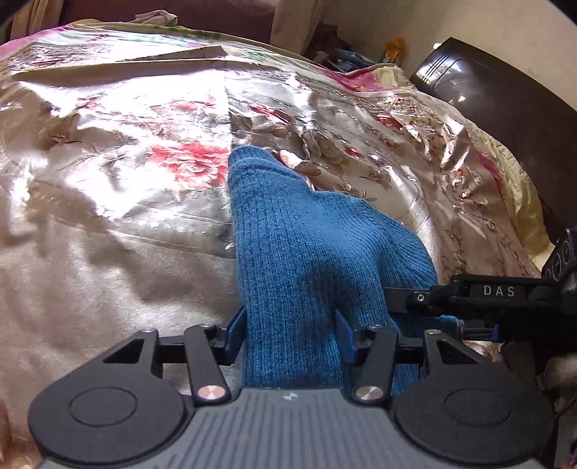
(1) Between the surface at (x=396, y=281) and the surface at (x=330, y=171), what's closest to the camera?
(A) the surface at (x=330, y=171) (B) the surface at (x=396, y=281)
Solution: B
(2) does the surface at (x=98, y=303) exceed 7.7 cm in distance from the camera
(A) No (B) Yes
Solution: B
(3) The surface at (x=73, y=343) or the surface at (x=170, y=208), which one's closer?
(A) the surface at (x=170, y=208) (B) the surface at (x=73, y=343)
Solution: B
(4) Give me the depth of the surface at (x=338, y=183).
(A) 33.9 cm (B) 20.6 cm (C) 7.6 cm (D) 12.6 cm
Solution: A
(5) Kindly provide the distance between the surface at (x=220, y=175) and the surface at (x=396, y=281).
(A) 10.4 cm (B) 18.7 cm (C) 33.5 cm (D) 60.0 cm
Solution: B
